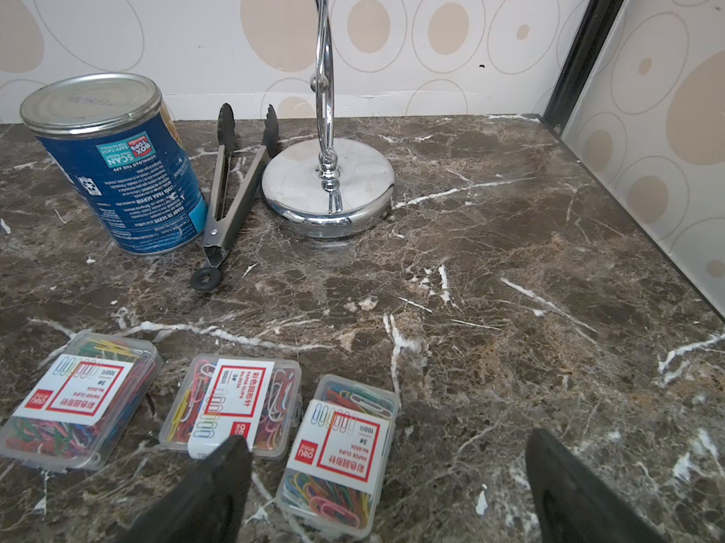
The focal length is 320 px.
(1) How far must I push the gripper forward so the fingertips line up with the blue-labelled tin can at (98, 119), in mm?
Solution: 170 mm
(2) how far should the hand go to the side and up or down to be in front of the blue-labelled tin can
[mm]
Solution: 196 mm to the left / 74 mm up
